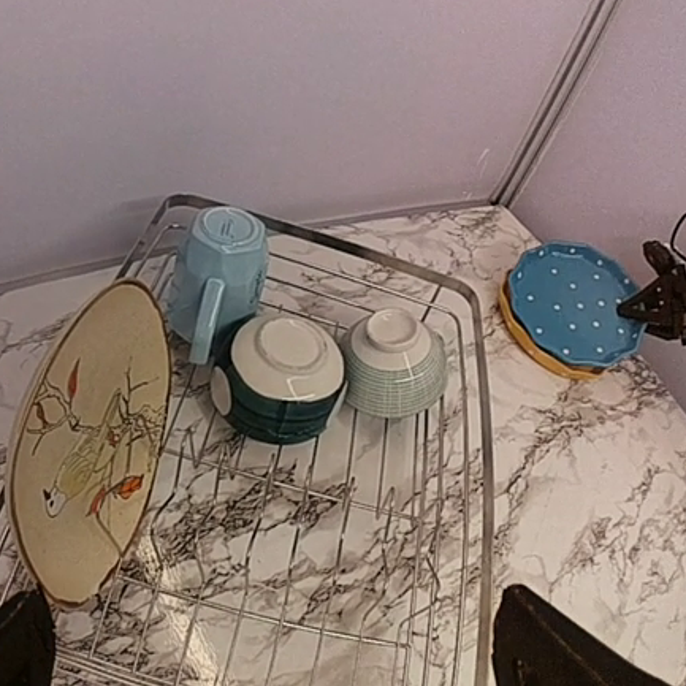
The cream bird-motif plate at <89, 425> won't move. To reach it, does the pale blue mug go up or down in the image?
Down.
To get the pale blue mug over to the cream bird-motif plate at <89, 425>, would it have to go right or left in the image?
Left.
